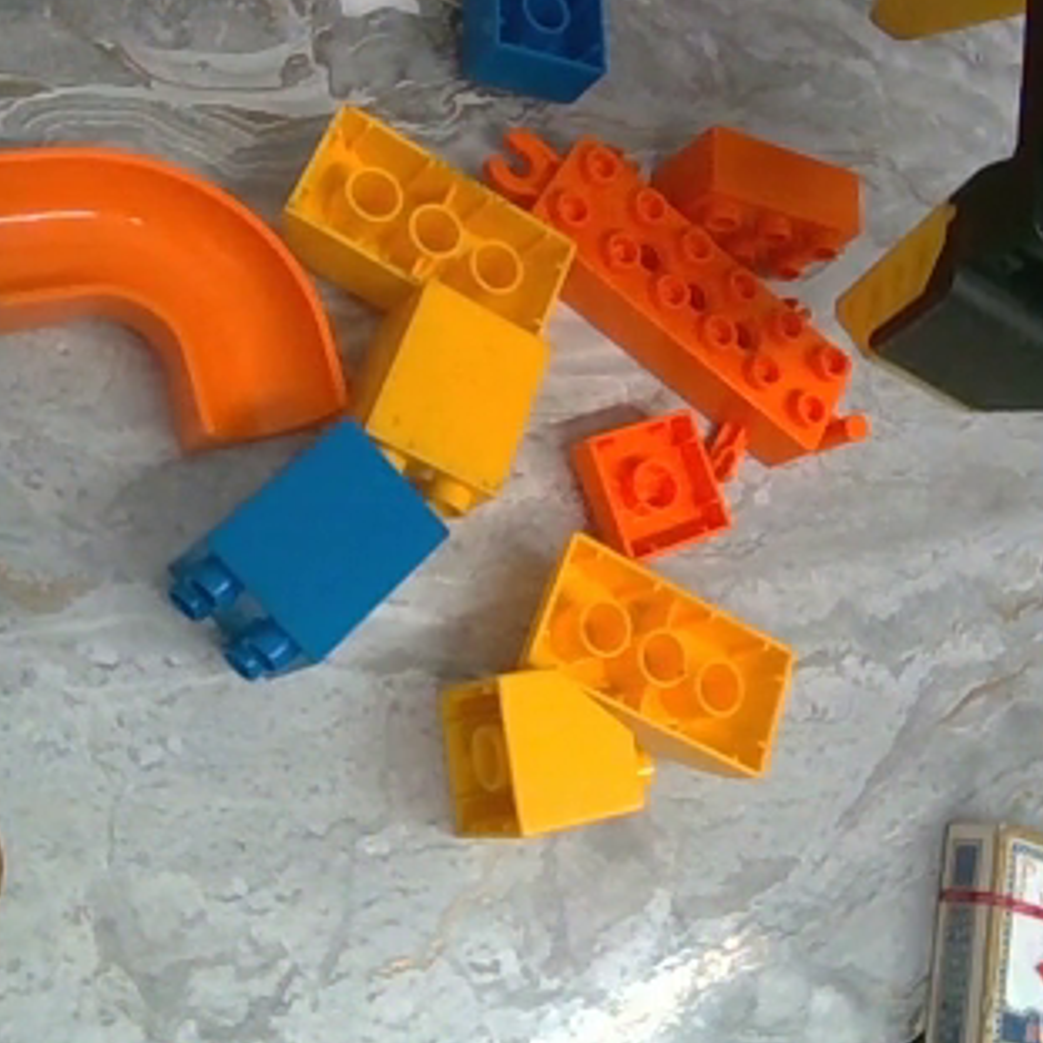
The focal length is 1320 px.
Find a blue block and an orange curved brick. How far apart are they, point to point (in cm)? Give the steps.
Blue block: pixel (300, 561), depth ≈ 24.9 cm
Orange curved brick: pixel (85, 233), depth ≈ 26.4 cm
Gap across the image ≈ 7.9 cm
Depth gap = 26.4 - 24.9 = 1.5 cm
Straight-line distance = √(gap across the image² + depth gap²) = √(7.9² + 1.5²) = 8.0 cm
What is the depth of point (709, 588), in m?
0.332
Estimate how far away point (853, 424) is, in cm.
35.2
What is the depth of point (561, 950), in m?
0.284
